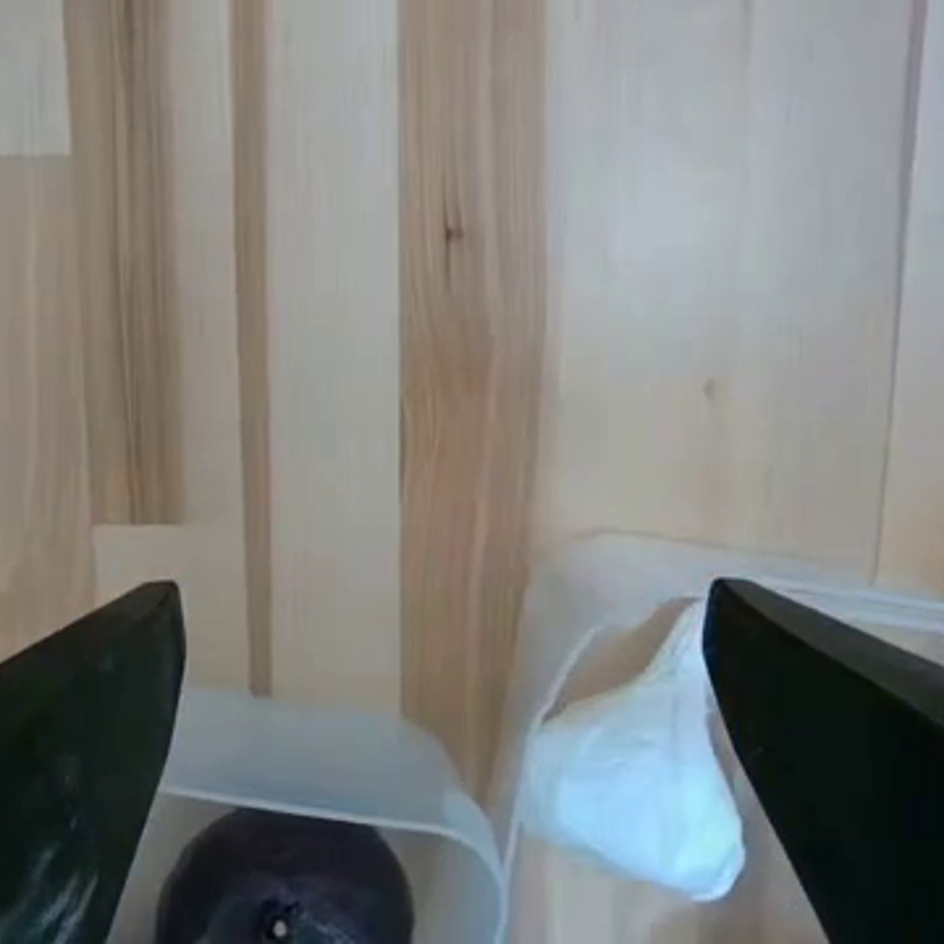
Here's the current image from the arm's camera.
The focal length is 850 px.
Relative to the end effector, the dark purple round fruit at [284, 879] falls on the left.
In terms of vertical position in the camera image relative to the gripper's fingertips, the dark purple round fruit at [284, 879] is further down.
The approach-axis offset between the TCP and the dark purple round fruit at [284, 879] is 65 mm.
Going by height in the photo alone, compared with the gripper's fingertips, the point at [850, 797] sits lower.
